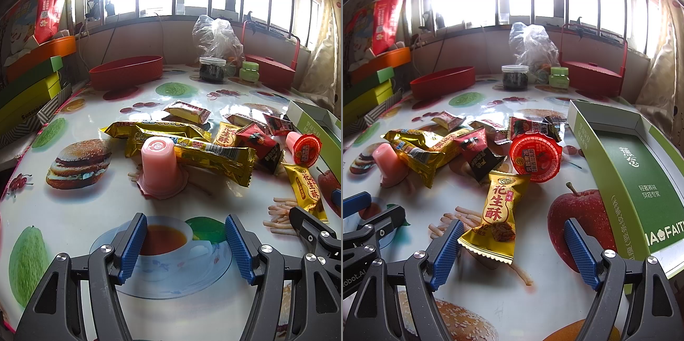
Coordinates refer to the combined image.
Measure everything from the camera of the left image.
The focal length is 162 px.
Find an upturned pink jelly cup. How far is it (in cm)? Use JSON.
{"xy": [158, 168], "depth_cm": 12.4}
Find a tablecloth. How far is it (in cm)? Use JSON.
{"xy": [81, 210], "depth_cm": 12.7}
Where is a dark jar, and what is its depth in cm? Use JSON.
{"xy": [211, 69], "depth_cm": 34.0}
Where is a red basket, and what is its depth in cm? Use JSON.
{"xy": [270, 69], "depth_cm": 37.7}
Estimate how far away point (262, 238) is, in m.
0.115
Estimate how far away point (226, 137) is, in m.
0.165
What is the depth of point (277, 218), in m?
0.126
